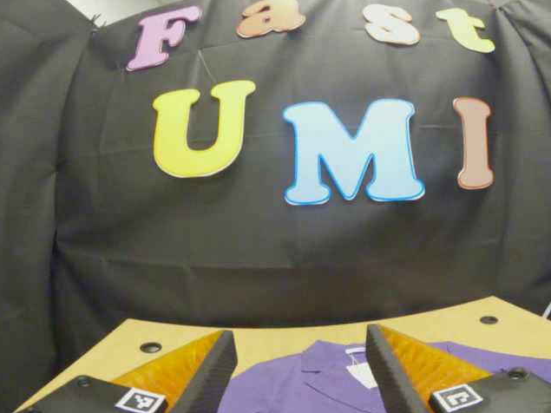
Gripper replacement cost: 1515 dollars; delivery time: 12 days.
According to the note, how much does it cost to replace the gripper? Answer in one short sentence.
Replacing the gripper costs 1515 dollars.

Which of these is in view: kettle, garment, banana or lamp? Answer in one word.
Garment

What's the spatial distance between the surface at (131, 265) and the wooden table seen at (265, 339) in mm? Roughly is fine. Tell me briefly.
approx 512 mm

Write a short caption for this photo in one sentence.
A two-fingered gripper reaches toward purple clothing in front of a black backdrop decorated with colorful letters.

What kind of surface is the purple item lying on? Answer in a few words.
A light wooden table

